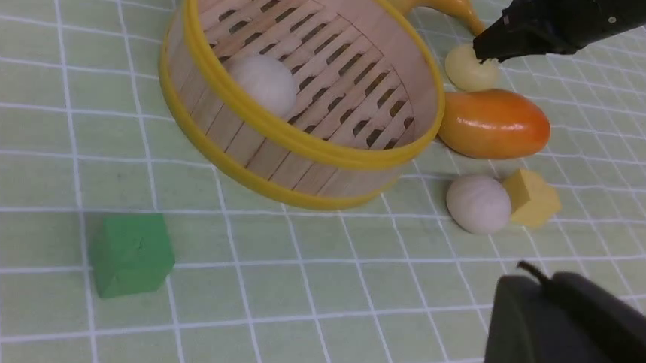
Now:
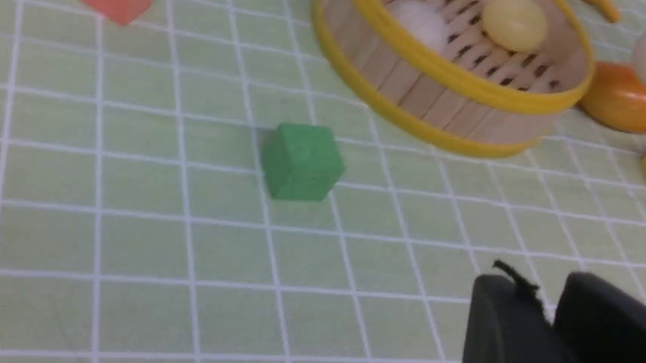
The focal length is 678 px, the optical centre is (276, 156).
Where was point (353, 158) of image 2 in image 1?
[196, 232]
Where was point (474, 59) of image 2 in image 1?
[329, 104]
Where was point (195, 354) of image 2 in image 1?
out of view
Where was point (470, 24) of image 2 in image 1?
[327, 63]
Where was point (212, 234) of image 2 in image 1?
[27, 352]
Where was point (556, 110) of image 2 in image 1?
[404, 160]
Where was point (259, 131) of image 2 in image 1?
[89, 216]
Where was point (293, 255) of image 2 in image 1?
[121, 362]
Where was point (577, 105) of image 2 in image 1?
[436, 137]
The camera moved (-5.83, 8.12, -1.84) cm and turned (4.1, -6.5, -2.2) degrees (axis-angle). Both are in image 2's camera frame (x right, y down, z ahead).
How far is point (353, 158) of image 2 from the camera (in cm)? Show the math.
Same point in image 1: (196, 232)
Lens distortion: small
Without the rotation = (196, 232) rotated by (-4.1, 6.5, 2.2) degrees = (269, 279)
Parallax in y = 279 - 158 = 121 px
Pixels from centre = 279 - 156 = 123 px
Depth = (focal length * move down - pixels from centre * move ahead) / parallax = (678 * 8.12 - 123 * (-1.84)) / 121 = (5505.36 - (-226.32)) / 121 = 5731.68 / 121 = 47.4 cm
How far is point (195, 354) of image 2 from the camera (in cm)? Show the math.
Same point in image 1: out of view, so can't triangulate
Depth by eye ~ 33.3 cm
